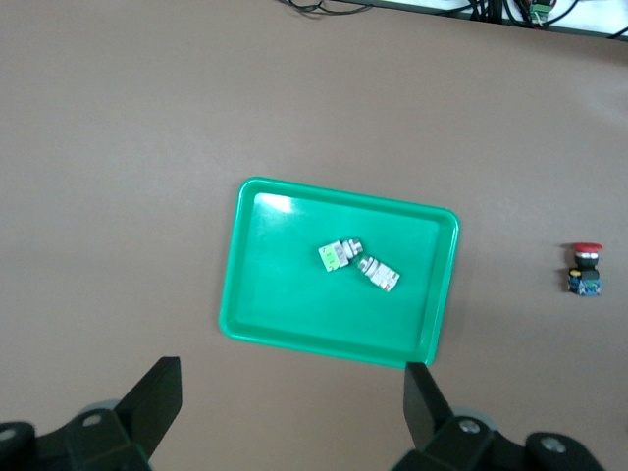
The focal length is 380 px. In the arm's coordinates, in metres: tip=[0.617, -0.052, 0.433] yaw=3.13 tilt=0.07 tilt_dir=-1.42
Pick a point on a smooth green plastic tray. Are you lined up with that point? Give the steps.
Smooth green plastic tray: pixel (282, 301)
Going straight down, the gripper lands at: (314, 275)
Offset right in the image ~ -0.054 m
Offset up in the image ~ -0.042 m
Image right, in the arm's axes = (cos(yaw), sin(yaw)) = (cos(3.13), sin(3.13)) = (-1.000, 0.012)
Image up, in the arm's axes = (-sin(yaw), cos(yaw)) = (-0.012, -1.000)
Move = offset right * image right + offset up * image up = -0.054 * (-1.000, 0.012) + (-0.042) * (-0.012, -1.000) = (0.055, 0.041) m
New position = tip + move = (0.617, -0.052) + (0.055, 0.041) = (0.672, -0.011) m
Distance to move = sqrt(0.055**2 + 0.041**2) = 0.069 m
Lined up (within 0.02 m)? 0.069 >= 0.02, so no
